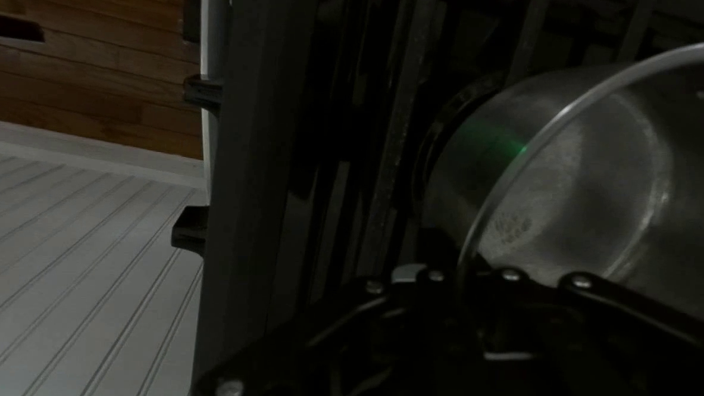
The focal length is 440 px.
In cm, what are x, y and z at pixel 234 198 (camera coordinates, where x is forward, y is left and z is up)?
(20.1, 5.4, 0.0)

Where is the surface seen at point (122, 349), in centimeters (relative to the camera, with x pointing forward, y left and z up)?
(46.6, 24.1, -16.0)

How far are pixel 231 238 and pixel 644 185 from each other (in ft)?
0.667

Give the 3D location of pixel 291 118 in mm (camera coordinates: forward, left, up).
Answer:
(194, 27, 35)

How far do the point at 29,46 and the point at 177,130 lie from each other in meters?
0.360

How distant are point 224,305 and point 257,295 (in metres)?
0.017

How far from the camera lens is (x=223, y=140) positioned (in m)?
0.195

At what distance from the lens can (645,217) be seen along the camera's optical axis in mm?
218

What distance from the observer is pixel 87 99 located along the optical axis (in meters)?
1.069

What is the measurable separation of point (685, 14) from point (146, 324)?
0.552 m

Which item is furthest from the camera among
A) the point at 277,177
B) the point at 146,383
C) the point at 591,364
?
the point at 146,383

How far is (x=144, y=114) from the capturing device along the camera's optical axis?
1.089m

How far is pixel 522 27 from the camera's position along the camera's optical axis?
0.635 ft

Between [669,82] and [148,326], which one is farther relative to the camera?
[148,326]

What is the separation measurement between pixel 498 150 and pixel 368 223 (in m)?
0.090

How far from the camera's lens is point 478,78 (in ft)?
0.672

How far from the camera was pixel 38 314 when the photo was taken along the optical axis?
1.619 ft

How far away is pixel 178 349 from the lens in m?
0.483

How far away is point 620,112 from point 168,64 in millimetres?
1071

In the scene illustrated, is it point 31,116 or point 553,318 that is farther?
point 31,116

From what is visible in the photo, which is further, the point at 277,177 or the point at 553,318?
the point at 277,177

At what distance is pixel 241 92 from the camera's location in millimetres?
188

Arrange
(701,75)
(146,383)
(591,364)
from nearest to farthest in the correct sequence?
1. (591,364)
2. (701,75)
3. (146,383)
